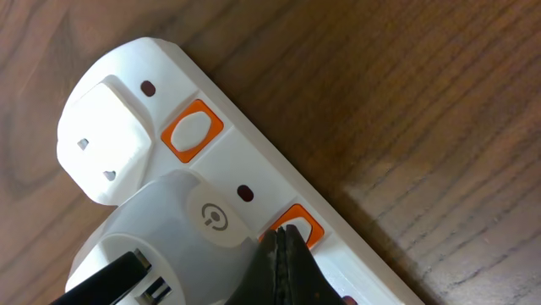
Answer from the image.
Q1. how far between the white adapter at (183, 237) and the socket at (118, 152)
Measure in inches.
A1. Roughly 2.1 in.

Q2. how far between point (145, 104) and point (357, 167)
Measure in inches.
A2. Roughly 3.4 in.

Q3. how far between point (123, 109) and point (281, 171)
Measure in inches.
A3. Roughly 2.5 in.

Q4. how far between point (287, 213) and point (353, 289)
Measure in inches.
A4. Roughly 1.4 in.

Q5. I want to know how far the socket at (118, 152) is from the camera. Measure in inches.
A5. Looks like 4.2 in.

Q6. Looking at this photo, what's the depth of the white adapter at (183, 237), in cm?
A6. Roughly 7.4 cm from the viewpoint.

